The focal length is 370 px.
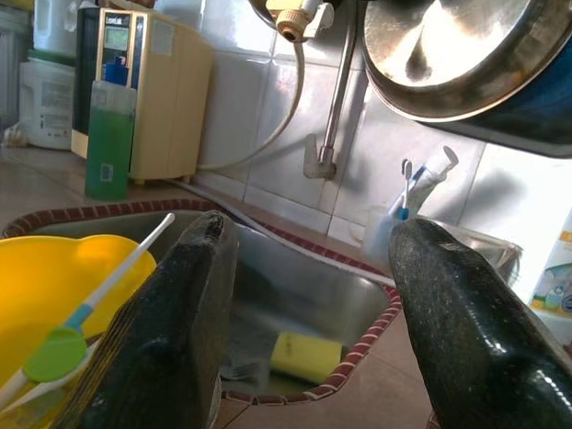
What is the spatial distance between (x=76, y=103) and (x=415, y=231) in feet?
2.656

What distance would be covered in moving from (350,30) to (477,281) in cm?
57.1

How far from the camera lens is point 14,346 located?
18.1 cm

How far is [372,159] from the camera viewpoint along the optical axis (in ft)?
1.959

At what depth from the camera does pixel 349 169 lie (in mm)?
620

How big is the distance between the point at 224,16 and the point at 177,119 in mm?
235

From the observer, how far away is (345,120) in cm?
61.3

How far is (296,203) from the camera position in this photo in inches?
26.74

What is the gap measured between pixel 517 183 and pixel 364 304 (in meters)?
0.263

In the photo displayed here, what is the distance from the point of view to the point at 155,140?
64.8 cm

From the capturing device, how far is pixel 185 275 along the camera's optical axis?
0.220 ft

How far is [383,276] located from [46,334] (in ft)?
1.356

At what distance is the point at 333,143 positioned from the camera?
60.8 cm

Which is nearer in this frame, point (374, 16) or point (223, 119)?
point (374, 16)

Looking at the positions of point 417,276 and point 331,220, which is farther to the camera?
point 331,220

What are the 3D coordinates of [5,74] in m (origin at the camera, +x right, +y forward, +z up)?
(-0.667, 0.871, 0.333)

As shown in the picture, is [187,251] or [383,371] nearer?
[187,251]

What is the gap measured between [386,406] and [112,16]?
0.691m

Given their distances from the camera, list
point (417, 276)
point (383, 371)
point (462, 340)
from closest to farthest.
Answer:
point (462, 340) → point (417, 276) → point (383, 371)

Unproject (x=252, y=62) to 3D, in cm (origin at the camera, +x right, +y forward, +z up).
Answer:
(-6.4, 70.0, 29.0)

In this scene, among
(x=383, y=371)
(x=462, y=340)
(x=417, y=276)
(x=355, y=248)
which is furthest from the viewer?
(x=355, y=248)

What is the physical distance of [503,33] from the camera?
40.0 cm

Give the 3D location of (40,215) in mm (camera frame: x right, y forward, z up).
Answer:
(-314, 468, -1)
